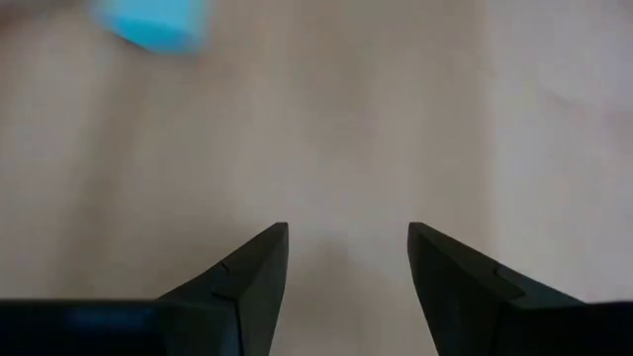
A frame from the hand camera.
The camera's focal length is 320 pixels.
**What distance separates the light blue cube at (161, 25) from the camera?**
~134 millimetres.

**From the wrist cam's point of view, where is the light blue cube at (161, 25) relative to the gripper's aim, horizontally and vertically?**
77 millimetres left; 70 millimetres up.

